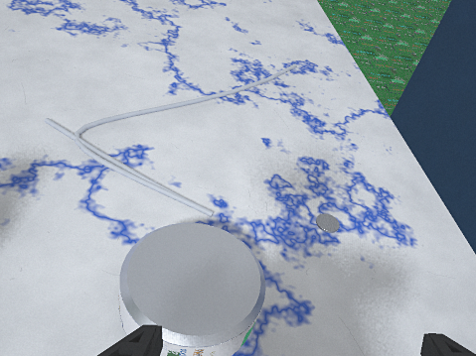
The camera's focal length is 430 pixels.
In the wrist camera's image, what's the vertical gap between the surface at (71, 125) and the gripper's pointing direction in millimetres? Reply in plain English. 9 mm up.
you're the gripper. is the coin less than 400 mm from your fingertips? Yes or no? Yes
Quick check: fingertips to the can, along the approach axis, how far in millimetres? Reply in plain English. 99 mm.
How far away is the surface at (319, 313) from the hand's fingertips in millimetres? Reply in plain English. I'd put it at 170 mm.
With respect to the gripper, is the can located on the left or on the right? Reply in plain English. Hmm, left.
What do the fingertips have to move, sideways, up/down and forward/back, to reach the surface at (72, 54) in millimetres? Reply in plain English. You'd move 210 mm left, 62 mm up and 362 mm forward.
